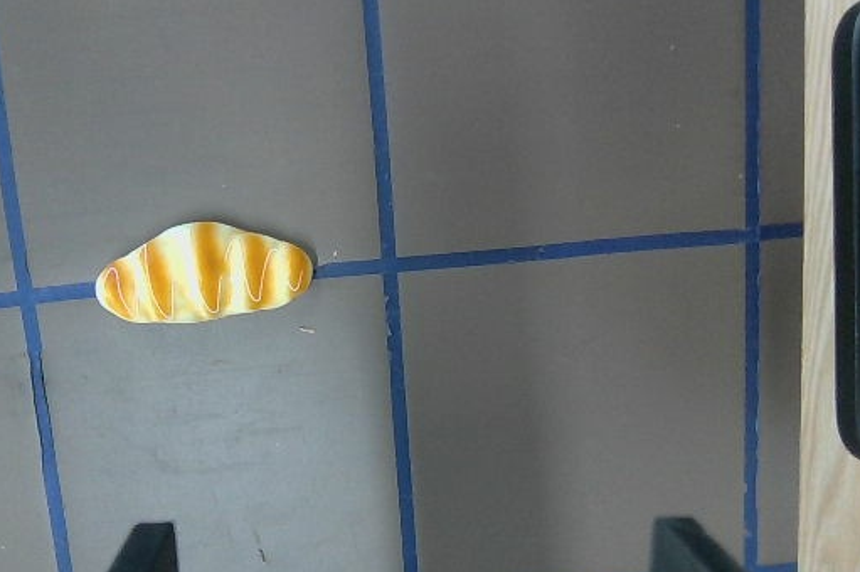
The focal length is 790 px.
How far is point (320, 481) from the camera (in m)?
0.533
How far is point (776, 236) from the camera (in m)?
0.508
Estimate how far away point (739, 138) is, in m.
0.497
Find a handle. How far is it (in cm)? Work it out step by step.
Pixel: (854, 42)
Edges: (857, 4), (857, 456)
Size in the image = 456 - 4 = 452 px
Physical size ≈ 19.1 cm
Depth = focal length · physical size / size in the image = 790 · 19.1 / 452 = 33.4 cm
